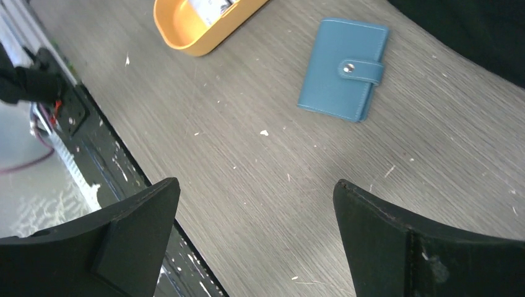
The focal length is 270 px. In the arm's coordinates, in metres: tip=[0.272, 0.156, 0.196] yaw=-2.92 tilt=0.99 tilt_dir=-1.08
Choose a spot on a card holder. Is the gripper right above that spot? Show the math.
Card holder: pixel (343, 77)
Going straight down, the gripper lands at: (314, 175)
Offset right in the picture ≈ 0.039 m
Offset up in the picture ≈ 0.105 m
Picture right, in the arm's axes = (cos(yaw), sin(yaw)) = (cos(-2.92), sin(-2.92)) = (-0.976, -0.220)
Picture up, in the arm's axes = (-sin(yaw), cos(yaw)) = (0.220, -0.976)
Move = offset right × picture right + offset up × picture up = 0.039 × (-0.976, -0.220) + 0.105 × (0.220, -0.976) = (-0.015, -0.111) m
Goal = tip + move = (0.272, 0.156) + (-0.015, -0.111) = (0.257, 0.045) m
Length of the move = √((-0.015)² + (-0.111)²) = 0.112 m
Lined up (within 0.02 m)? 0.112 ≥ 0.02, so no
